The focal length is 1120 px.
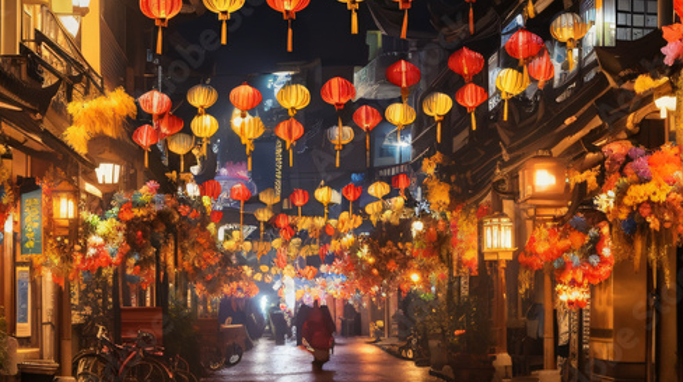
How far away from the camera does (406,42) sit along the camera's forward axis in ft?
203

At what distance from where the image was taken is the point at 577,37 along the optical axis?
20.9 metres

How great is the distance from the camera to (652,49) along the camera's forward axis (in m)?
18.0

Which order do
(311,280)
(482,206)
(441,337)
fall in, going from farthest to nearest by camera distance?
(311,280) > (441,337) > (482,206)

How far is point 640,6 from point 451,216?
27.9 ft

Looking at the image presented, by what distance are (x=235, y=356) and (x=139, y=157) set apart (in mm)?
8028

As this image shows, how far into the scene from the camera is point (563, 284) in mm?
20596

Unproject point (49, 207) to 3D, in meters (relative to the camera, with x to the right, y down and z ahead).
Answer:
(-4.92, 0.28, 18.77)

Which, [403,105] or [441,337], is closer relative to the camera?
[403,105]

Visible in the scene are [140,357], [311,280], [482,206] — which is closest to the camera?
[140,357]

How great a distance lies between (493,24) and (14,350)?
17226 mm

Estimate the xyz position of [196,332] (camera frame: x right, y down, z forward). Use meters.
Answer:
(-3.55, 3.47, 27.34)

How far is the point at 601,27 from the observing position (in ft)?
80.7

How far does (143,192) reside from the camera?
964 inches

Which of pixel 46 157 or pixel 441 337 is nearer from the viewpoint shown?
pixel 46 157

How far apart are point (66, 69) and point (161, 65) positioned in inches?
709

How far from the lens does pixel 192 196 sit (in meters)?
35.1

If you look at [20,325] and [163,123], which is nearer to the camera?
[20,325]

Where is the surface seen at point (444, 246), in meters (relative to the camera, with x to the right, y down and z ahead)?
(2.91, 1.60, 32.05)

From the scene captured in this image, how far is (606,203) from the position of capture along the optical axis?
619 inches

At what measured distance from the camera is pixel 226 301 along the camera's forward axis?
5375cm

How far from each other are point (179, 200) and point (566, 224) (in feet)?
38.6

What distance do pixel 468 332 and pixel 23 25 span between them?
12.0 meters
